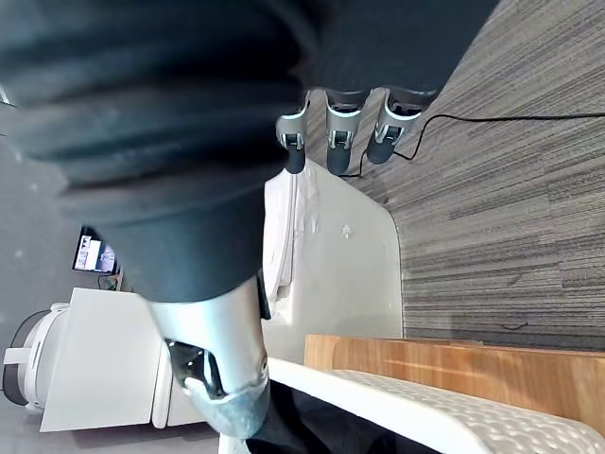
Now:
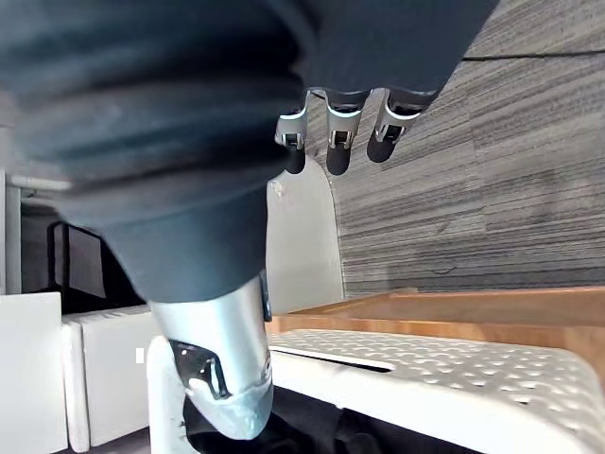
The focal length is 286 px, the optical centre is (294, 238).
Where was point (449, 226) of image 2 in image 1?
[521, 279]
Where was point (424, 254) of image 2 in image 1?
[493, 307]
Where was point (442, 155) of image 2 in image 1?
[514, 207]
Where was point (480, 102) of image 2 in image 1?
[555, 157]
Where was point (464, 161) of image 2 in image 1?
[538, 214]
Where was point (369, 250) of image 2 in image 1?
[432, 296]
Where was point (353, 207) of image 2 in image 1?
[418, 253]
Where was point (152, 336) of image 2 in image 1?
hidden
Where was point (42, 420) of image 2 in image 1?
[138, 395]
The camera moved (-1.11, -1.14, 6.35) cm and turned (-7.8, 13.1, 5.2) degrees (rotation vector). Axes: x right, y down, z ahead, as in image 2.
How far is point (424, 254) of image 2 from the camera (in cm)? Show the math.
Match in image 1: (493, 307)
Lens distortion: small
Corrected for the turn = (493, 307) rotated by (7.8, -13.1, -5.2) degrees = (408, 248)
Shift in x = 408 − 424 = -16 px
Pixels from centre = 408 − 294 = 114 px
Depth = (focal length × move right − pixels from centre × move ahead) ÷ shift = (286 × (-1.11) − 114 × 6.35) ÷ (-16) = (-317.46 − 723.9) ÷ (-16) = -1041.36 ÷ (-16) = 65.1 cm
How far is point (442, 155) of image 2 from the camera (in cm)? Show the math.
Match in image 1: (514, 207)
Lens distortion: small
Corrected for the turn = (514, 207) rotated by (7.8, -13.1, -5.2) degrees = (424, 158)
Shift in x = 424 − 442 = -18 px
Pixels from centre = 424 − 294 = 130 px
Depth = (focal length × move right − pixels from centre × move ahead) ÷ shift = (286 × (-1.11) − 130 × 6.35) ÷ (-18) = (-317.46 − 825.5) ÷ (-18) = -1142.96 ÷ (-18) = 63.5 cm
